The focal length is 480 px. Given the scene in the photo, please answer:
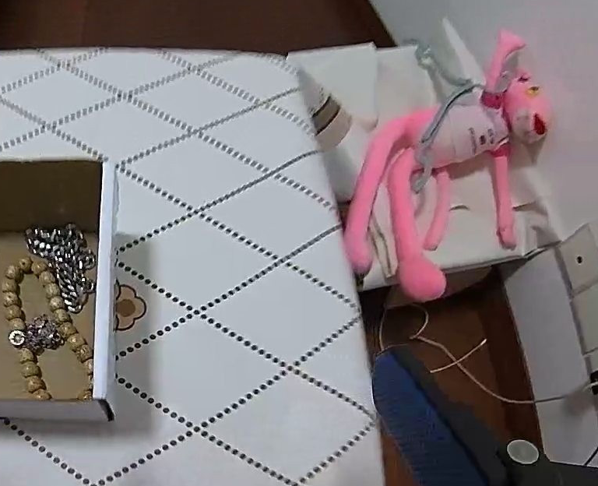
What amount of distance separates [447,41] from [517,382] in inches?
23.52

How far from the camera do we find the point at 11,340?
22.0 centimetres

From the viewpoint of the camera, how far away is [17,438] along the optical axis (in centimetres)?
20.7

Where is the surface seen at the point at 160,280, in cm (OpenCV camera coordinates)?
(-8.0, 2.3, 27.4)

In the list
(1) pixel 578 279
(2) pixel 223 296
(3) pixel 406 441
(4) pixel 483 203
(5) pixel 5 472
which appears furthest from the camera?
(4) pixel 483 203

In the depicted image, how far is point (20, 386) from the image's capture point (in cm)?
21.8

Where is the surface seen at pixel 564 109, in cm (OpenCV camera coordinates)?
(42.0, -18.7, 63.8)

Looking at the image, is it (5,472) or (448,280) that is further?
(448,280)

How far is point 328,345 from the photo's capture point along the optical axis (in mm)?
285

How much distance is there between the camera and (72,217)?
256 millimetres

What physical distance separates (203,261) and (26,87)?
0.199 m

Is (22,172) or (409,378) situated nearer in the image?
(409,378)

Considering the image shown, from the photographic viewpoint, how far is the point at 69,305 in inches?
9.68

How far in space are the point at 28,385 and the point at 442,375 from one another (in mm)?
707

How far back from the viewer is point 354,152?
0.705 m

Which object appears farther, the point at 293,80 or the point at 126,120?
the point at 293,80

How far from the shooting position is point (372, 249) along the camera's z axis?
63.8 cm

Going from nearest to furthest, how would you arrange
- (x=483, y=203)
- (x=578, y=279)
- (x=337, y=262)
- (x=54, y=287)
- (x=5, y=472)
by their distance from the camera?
1. (x=5, y=472)
2. (x=54, y=287)
3. (x=337, y=262)
4. (x=578, y=279)
5. (x=483, y=203)

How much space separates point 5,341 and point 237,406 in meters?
0.135

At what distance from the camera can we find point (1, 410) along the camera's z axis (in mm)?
182

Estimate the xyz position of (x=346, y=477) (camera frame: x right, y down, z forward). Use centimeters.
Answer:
(3.4, 13.1, 25.0)

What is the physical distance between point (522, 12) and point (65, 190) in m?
0.757

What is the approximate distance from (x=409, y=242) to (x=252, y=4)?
885 mm
